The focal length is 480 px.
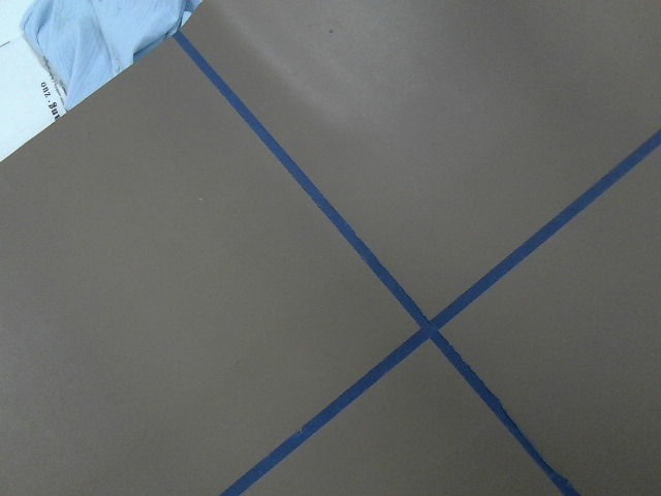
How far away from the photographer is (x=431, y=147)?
43.6 cm

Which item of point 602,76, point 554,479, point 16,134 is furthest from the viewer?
point 16,134

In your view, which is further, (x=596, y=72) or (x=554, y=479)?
(x=596, y=72)

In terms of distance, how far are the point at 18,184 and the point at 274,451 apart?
0.36m

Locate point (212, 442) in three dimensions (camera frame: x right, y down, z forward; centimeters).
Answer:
(-9.8, 15.8, 39.6)

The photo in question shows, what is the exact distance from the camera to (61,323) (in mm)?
438

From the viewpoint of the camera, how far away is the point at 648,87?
0.42 m

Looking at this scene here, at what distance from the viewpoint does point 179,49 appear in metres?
0.49

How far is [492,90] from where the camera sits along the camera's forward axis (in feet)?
1.45

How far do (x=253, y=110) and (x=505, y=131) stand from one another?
237mm

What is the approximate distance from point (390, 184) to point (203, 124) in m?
0.19

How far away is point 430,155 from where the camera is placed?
434 mm

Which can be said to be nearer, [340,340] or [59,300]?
[340,340]

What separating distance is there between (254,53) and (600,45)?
0.33 m

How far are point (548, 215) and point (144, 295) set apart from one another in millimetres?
362

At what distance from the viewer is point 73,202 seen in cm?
46.8

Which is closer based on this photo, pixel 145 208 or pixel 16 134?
pixel 145 208

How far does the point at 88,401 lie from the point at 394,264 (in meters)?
0.29

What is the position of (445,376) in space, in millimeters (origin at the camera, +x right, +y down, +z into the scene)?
(92, 101, 386)

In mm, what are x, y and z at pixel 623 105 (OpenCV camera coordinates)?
(259, -128, 423)

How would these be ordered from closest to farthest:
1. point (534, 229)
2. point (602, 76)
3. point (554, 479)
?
point (554, 479)
point (534, 229)
point (602, 76)

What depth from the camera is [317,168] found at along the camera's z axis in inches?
17.51

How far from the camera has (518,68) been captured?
1.458 ft
